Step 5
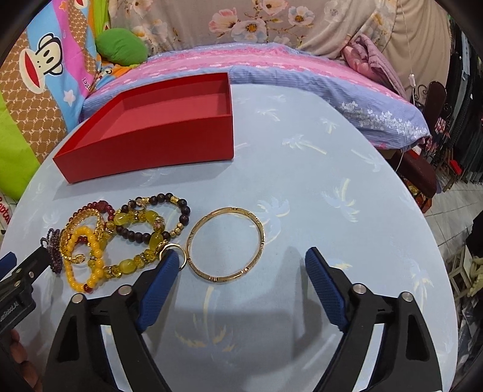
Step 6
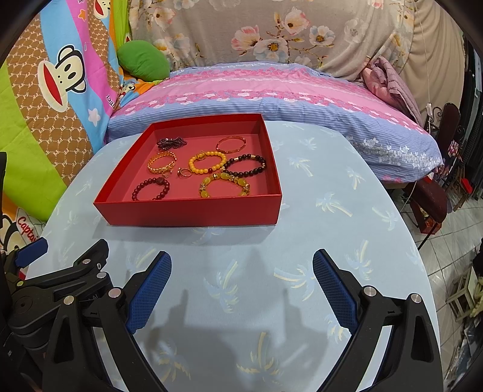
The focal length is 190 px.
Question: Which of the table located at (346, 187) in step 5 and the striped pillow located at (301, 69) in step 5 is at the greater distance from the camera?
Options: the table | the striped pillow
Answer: the striped pillow

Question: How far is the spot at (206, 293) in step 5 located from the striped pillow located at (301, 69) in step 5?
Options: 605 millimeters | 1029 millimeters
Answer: 605 millimeters

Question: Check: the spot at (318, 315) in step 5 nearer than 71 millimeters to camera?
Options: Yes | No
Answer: No

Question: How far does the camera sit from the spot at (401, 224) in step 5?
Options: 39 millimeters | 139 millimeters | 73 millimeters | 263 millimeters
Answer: 139 millimeters

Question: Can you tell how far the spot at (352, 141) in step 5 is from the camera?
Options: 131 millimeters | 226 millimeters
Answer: 226 millimeters

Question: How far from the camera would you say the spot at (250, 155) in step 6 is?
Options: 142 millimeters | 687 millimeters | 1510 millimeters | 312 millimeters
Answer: 312 millimeters

